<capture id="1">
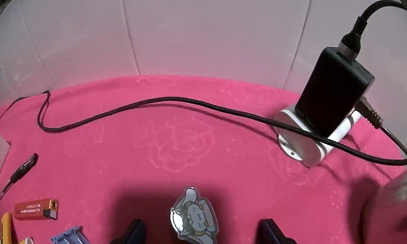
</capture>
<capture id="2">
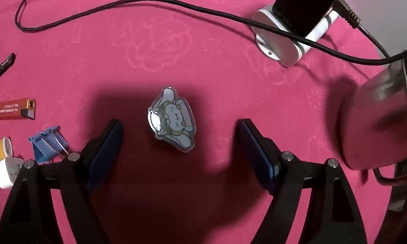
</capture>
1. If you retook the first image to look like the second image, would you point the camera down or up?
Down
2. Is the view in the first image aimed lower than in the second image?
No
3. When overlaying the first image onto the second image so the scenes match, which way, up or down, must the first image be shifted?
Up
